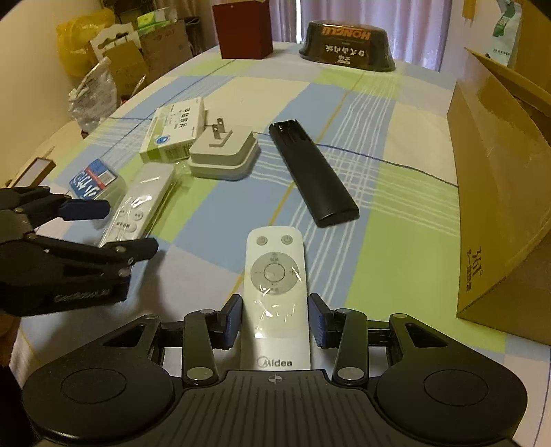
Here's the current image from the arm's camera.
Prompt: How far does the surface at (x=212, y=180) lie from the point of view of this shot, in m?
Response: 0.249 m

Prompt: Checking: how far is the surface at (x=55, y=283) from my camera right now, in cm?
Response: 9.2 cm

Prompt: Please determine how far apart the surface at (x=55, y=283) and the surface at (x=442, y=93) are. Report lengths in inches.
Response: 23.4 in

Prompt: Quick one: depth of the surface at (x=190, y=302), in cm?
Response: 17.6 cm

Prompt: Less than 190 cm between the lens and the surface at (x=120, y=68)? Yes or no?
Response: yes

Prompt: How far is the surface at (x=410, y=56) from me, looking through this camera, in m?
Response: 0.980 m

